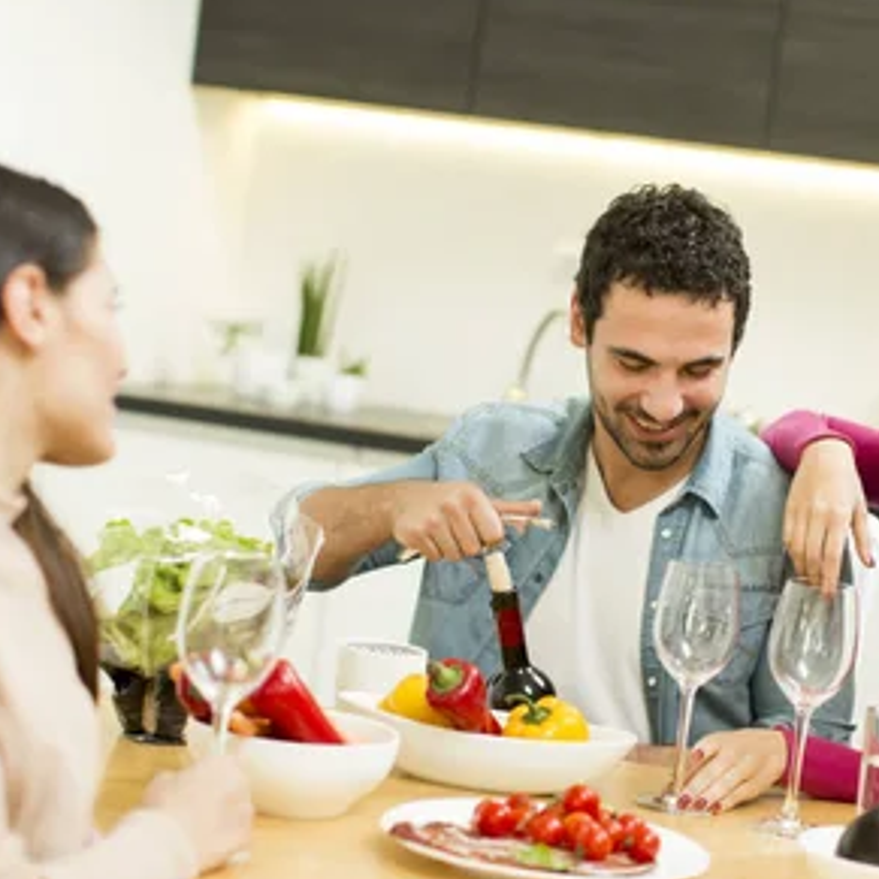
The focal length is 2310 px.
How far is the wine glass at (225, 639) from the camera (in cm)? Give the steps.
Edges: (246, 552), (218, 750)
Actual size ≈ 15.4 cm
Size in pixels = √((246 − 218)² + (750 − 552)²) = 200 px
Distance from the camera = focal length × actual size / size in pixels = 2310 × 15.4 / 200 = 177.9 cm
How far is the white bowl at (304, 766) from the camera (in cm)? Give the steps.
Edges: (189, 755), (398, 746)
Actual size ≈ 17.2 cm
Size in pixels = √((398 − 189)² + (755 − 746)²) = 209 px
Distance from the camera = focal length × actual size / size in pixels = 2310 × 17.2 / 209 = 190.1 cm
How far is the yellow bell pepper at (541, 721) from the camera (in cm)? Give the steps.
Edges: (502, 725), (590, 730)
Actual size ≈ 8.3 cm
Size in pixels = √((590 − 502)² + (730 − 725)²) = 88 px
Distance from the camera = focal length × actual size / size in pixels = 2310 × 8.3 / 88 = 217.9 cm
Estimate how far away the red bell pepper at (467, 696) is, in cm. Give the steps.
Edges: (431, 661), (499, 733)
Actual size ≈ 9.1 cm
Size in pixels = √((499 − 431)² + (733 − 661)²) = 99 px
Distance from the camera = focal length × actual size / size in pixels = 2310 × 9.1 / 99 = 212.3 cm
